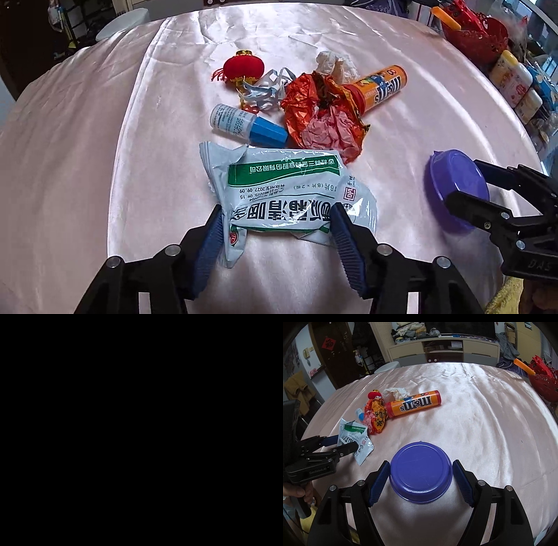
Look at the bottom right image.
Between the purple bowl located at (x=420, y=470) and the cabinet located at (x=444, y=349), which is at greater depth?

The cabinet.

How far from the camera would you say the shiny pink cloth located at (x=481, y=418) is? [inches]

Approx. 6.1 inches.

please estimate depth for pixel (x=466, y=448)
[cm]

Approx. 13.3 centimeters.

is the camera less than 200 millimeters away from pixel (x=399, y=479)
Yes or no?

Yes.

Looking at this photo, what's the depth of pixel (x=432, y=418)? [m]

Approx. 0.176 meters.

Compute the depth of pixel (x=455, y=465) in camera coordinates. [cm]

Approx. 10.5 centimeters.

